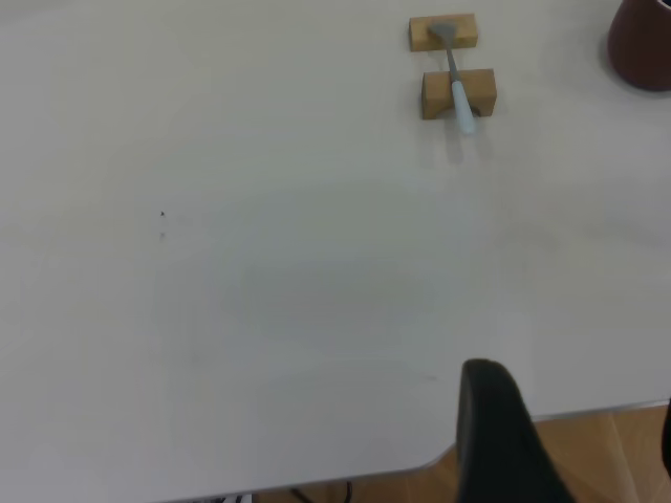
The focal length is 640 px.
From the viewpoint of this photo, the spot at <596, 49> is 61.1 cm away.
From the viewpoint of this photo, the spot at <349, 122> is 59.1 cm away.
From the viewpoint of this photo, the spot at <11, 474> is 46.9 cm away.
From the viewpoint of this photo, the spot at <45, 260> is 54.3 cm away.
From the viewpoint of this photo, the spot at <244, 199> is 56.0 cm away.
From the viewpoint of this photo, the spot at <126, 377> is 49.6 cm away.
